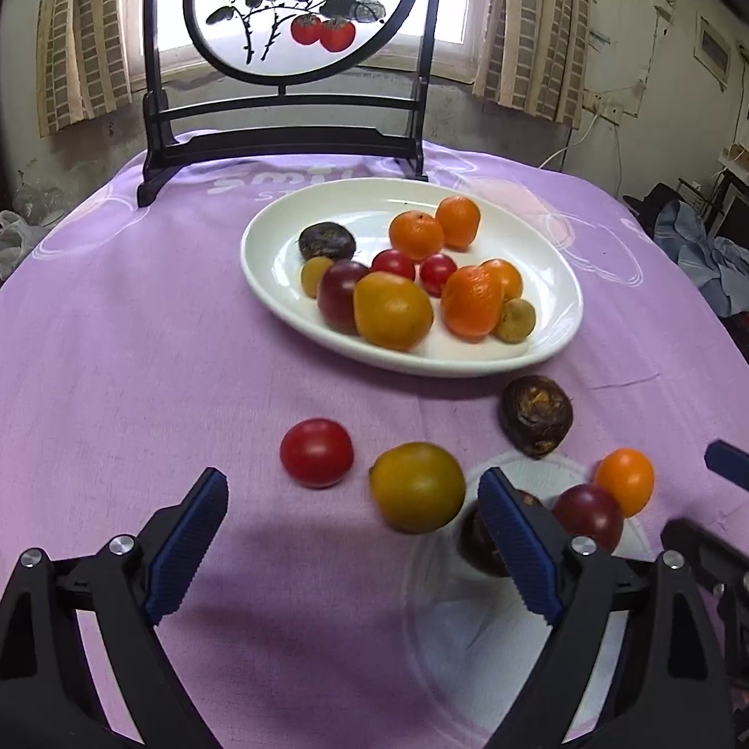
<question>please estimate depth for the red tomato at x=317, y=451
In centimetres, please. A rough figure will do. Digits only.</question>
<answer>15</answer>
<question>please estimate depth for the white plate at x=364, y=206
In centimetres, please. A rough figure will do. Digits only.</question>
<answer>31</answer>
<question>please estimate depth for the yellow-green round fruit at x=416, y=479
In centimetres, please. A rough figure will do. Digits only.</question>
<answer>13</answer>
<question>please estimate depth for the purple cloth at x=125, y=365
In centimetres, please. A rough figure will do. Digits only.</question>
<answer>19</answer>
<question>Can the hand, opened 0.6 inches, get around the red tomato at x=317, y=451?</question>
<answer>no</answer>
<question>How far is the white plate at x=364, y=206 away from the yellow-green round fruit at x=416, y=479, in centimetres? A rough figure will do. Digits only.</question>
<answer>27</answer>
